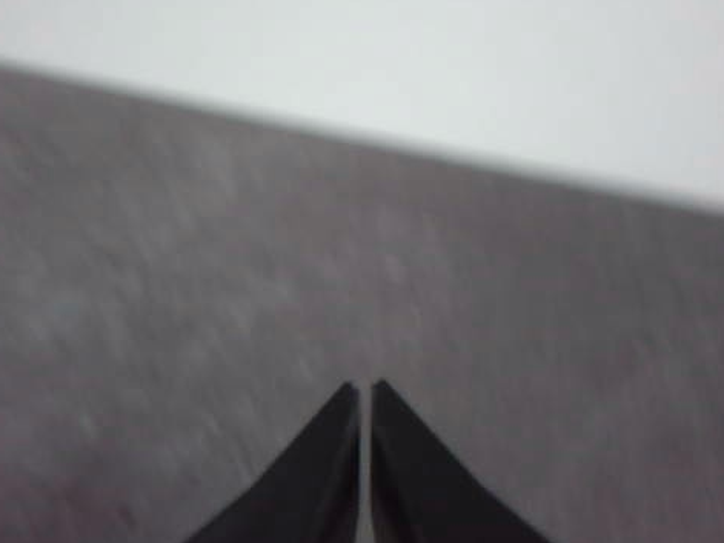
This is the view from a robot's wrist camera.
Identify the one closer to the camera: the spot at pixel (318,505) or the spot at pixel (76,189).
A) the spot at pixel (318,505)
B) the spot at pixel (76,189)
A
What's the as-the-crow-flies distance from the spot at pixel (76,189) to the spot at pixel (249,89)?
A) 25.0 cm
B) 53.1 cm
A
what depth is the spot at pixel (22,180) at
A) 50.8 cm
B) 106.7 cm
A
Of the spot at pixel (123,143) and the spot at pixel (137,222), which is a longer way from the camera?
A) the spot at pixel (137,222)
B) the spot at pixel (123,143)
B
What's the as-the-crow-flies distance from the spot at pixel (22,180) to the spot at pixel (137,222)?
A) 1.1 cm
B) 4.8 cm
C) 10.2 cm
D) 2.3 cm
C
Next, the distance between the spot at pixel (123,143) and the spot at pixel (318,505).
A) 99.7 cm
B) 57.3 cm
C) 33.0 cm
B
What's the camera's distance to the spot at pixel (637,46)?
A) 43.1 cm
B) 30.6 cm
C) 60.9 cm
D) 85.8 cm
C
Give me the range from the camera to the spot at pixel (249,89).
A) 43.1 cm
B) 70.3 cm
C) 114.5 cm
B
